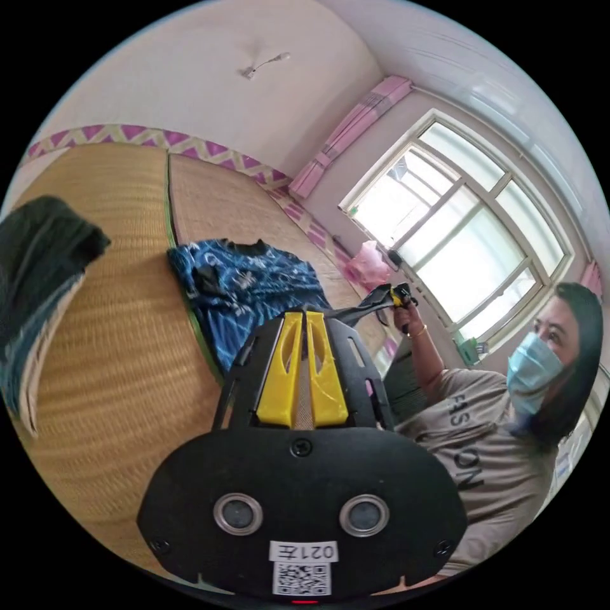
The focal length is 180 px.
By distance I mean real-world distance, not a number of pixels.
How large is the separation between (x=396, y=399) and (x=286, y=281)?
1.64 meters

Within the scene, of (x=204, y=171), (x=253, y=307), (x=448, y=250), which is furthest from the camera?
(x=448, y=250)

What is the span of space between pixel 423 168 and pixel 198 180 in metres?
2.08

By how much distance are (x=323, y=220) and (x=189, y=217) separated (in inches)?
60.60

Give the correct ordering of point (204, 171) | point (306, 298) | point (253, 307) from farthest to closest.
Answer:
point (204, 171), point (306, 298), point (253, 307)

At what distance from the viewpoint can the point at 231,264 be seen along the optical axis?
1.759 feet

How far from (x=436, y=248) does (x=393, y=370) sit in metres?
1.25

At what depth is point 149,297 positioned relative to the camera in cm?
29.8

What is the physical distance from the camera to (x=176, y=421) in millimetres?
215

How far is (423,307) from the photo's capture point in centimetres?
146.6

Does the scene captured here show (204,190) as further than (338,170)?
No

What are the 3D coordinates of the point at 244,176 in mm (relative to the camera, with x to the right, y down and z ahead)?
(-629, -1329, 1422)

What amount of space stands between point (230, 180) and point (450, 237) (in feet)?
6.55

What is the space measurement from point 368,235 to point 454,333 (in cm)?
128.6

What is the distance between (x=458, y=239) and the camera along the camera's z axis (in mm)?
1261

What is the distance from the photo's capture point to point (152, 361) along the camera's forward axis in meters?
0.24

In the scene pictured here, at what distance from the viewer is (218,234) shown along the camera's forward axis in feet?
2.02

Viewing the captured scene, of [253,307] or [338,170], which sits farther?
[338,170]

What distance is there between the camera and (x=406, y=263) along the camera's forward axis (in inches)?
60.25

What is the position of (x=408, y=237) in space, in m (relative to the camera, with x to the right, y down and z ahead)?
(0.974, -0.706, 1.493)

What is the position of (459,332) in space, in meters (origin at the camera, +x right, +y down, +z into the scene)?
(1.487, 0.218, 1.369)

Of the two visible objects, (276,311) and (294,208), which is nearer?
(276,311)

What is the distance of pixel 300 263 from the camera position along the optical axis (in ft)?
2.73
